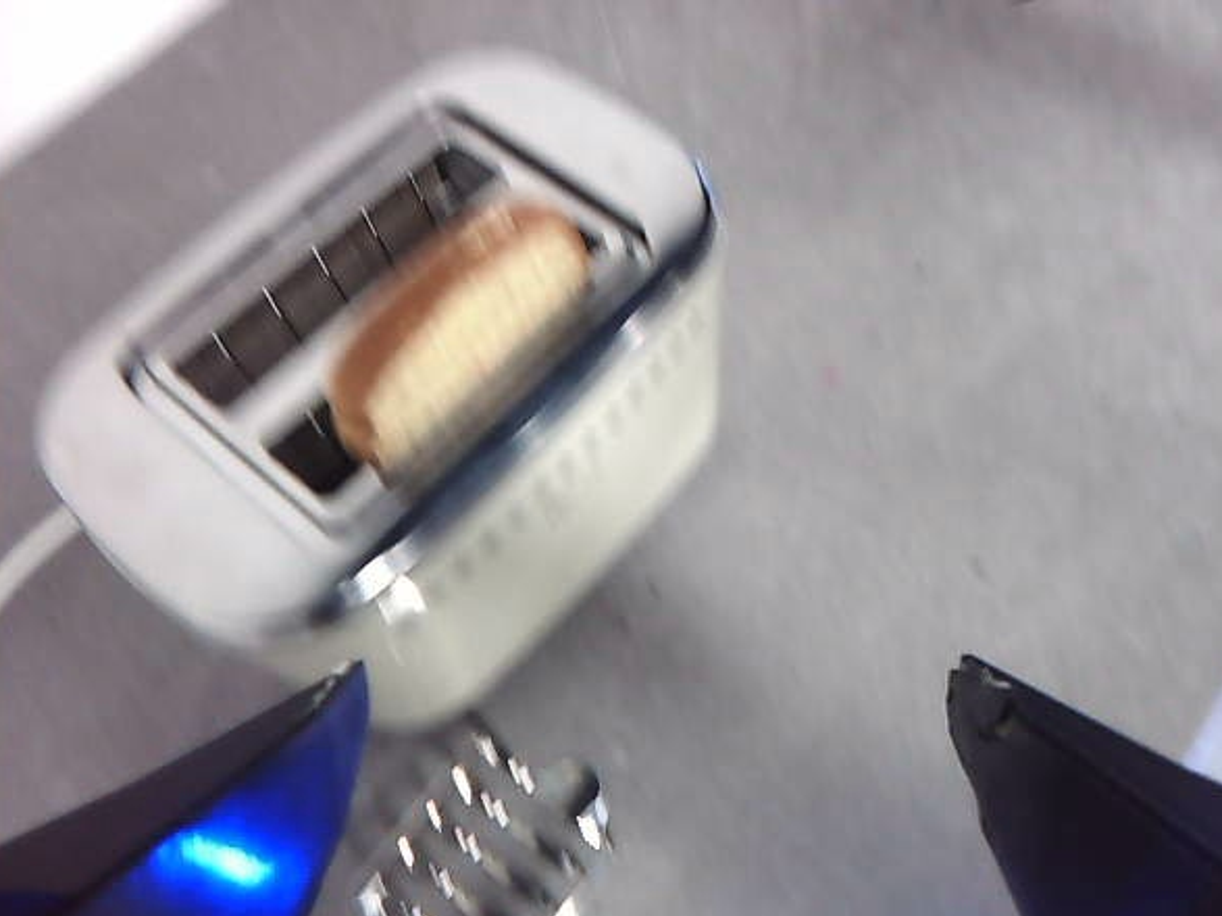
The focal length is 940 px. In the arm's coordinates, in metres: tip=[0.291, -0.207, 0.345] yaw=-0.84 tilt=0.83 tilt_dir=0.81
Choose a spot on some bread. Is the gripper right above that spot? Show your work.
Bread: pixel (463, 334)
Where the gripper would land: (723, 890)
Gap right in the image ≈ -0.073 m
Gap up in the image ≈ 0.148 m
Image right, in the arm's axes = (cos(yaw), sin(yaw)) = (cos(-0.84), sin(-0.84)) = (0.667, -0.745)
Image up, in the arm's axes = (-sin(yaw), cos(yaw)) = (0.745, 0.667)
Move = gap right × image right + gap up × image up = -0.073 × (0.667, -0.745) + 0.148 × (0.745, 0.667) = (0.062, 0.153) m
New position = tip + move = (0.291, -0.207) + (0.062, 0.153) = (0.353, -0.054) m
Distance to move = √(0.062² + 0.153²) = 0.165 m
Lined up (within 0.02 m)? 0.165 ≥ 0.02, so no
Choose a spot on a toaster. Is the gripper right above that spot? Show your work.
Toaster: pixel (230, 536)
Where the gripper would land: (723, 890)
Gap right in the image ≈ -0.154 m
Gap up in the image ≈ 0.095 m
Image right, in the arm's axes = (cos(yaw), sin(yaw)) = (cos(-0.84), sin(-0.84)) = (0.667, -0.745)
Image up, in the arm's axes = (-sin(yaw), cos(yaw)) = (0.745, 0.667)
Move = gap right × image right + gap up × image up = -0.154 × (0.667, -0.745) + 0.095 × (0.745, 0.667) = (-0.032, 0.178) m
New position = tip + move = (0.291, -0.207) + (-0.032, 0.178) = (0.259, -0.029) m
Distance to move = √((-0.032)² + 0.178²) = 0.181 m
Lined up (within 0.02 m)? 0.181 ≥ 0.02, so no
